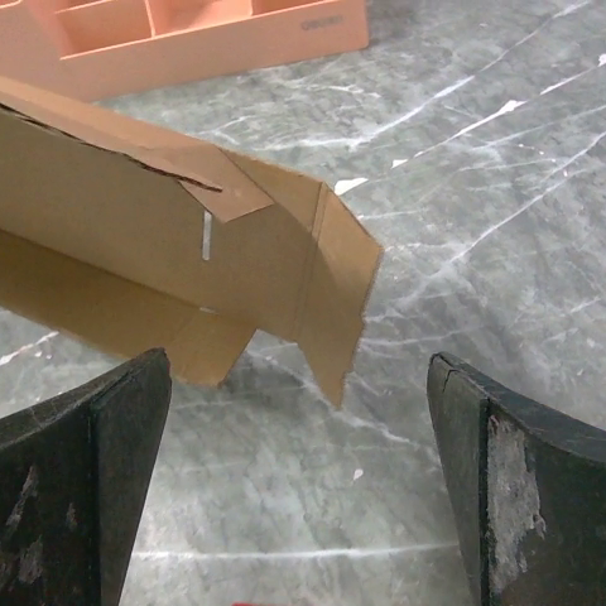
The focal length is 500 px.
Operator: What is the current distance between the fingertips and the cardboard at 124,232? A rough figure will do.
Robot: 15 cm
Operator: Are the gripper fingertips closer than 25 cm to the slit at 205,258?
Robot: yes
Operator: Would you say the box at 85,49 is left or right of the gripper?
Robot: left
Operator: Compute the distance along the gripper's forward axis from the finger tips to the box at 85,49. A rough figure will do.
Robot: 34 cm
